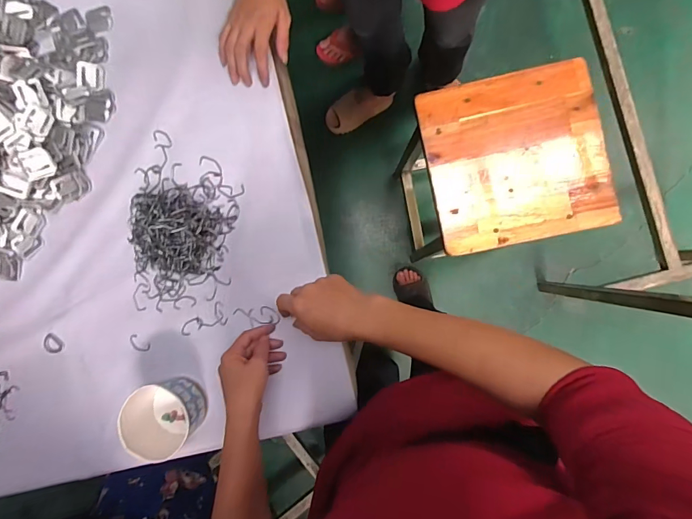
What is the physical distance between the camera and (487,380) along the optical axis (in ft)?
1.160

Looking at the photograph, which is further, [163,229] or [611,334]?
[611,334]

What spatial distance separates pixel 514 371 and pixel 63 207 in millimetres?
643

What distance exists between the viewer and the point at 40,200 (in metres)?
0.586

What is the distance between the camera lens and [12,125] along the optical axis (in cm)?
55.6

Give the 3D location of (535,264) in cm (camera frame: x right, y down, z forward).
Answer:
(67.7, 1.7, 141.5)

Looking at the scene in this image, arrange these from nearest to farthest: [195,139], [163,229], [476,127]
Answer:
[163,229] < [195,139] < [476,127]

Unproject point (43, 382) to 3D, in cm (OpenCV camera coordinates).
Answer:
(-44.7, 18.1, 58.3)

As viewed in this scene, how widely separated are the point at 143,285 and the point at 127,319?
0.055m

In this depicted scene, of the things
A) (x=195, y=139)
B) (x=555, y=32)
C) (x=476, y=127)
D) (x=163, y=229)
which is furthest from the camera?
(x=555, y=32)

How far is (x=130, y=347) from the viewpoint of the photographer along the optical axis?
57.9 cm

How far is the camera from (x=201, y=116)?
575 millimetres

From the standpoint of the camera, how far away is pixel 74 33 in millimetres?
600

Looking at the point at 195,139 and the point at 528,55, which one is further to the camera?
the point at 528,55

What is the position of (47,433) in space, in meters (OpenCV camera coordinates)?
(-0.443, 0.259, 0.588)

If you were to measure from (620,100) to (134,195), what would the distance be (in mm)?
1119

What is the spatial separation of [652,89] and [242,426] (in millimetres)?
1630

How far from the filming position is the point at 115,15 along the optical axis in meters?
0.604

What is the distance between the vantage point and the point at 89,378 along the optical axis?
583 millimetres

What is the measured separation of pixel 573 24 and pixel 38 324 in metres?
1.648

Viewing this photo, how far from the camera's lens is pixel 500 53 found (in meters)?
1.350

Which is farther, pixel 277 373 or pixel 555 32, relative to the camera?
pixel 555 32

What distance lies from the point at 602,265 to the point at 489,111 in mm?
888
